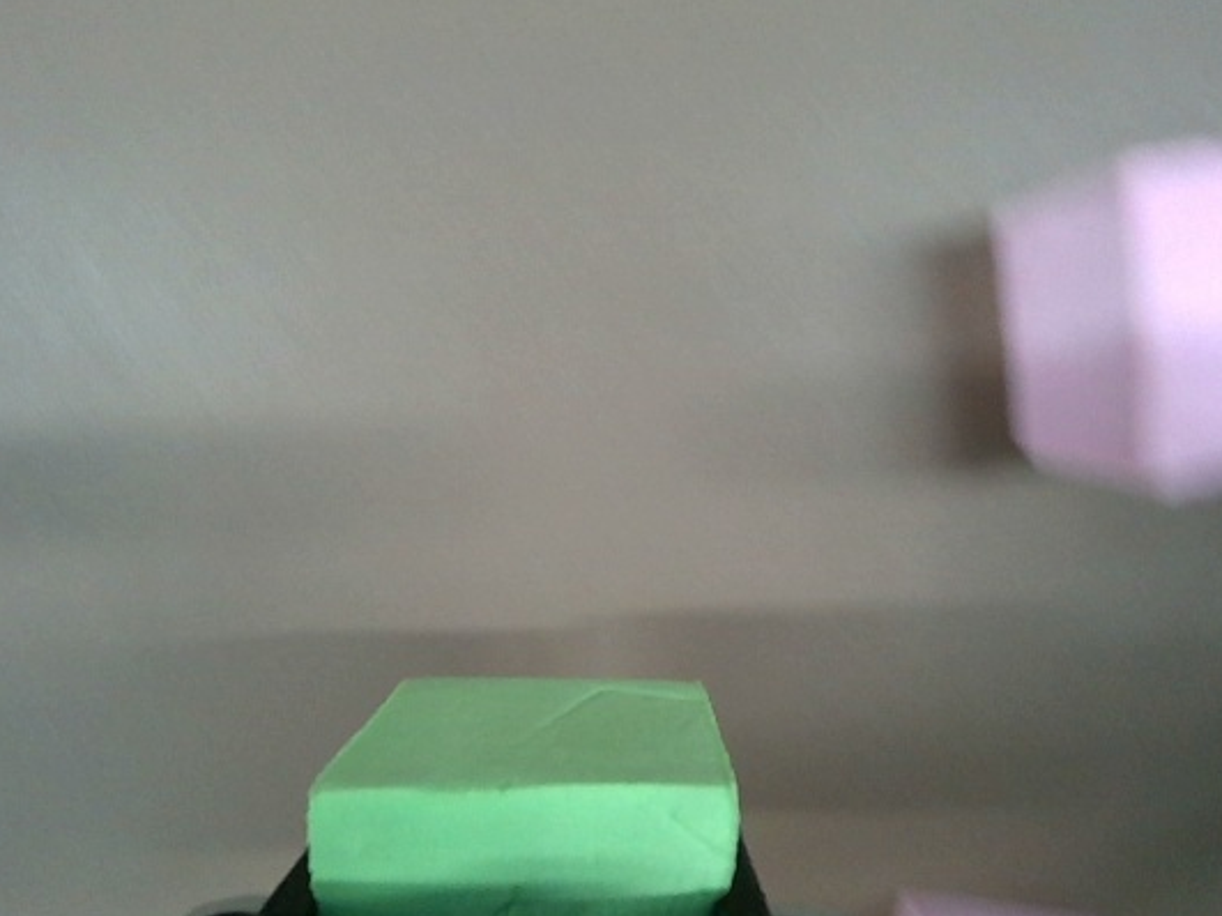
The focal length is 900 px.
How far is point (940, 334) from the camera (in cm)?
23.1
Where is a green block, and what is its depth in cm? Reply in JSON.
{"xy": [523, 838], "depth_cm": 12.0}
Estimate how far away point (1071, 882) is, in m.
0.263
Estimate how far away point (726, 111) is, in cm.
22.0
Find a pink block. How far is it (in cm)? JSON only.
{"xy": [1158, 275], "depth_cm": 16.5}
